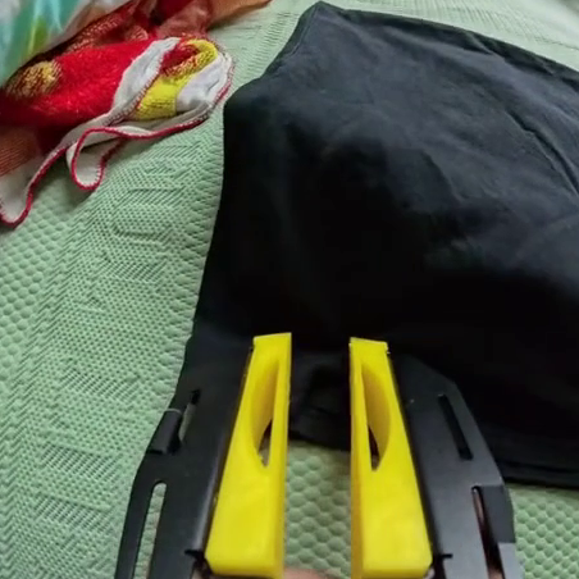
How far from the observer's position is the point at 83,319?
0.620 ft

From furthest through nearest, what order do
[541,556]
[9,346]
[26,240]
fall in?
[26,240], [9,346], [541,556]

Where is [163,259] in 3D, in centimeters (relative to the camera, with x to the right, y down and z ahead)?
(-7.3, -1.9, 20.5)

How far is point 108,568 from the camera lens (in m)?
0.126

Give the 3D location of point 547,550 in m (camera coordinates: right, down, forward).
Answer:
(0.141, 0.136, 0.127)

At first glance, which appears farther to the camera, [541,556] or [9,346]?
[9,346]

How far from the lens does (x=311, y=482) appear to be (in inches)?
6.00

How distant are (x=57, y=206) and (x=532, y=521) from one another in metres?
0.354

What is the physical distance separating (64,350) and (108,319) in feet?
0.101

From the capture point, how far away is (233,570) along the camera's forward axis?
2.14 inches

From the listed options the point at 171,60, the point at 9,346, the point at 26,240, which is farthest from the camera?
the point at 171,60

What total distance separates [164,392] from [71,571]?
0.108m

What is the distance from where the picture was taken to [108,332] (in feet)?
0.613

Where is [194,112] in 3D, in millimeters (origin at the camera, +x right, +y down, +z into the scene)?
(-69, -129, 245)

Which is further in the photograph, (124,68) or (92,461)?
(124,68)

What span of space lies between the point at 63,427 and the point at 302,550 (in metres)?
0.137

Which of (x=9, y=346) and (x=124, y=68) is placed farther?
(x=124, y=68)

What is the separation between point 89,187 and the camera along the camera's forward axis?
224 millimetres

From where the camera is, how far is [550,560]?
12.4 centimetres

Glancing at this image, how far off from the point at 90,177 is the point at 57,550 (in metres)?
0.229

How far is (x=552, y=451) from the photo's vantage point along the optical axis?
0.148 metres

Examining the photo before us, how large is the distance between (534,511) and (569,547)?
38mm

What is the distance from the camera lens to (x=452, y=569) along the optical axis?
0.049 meters
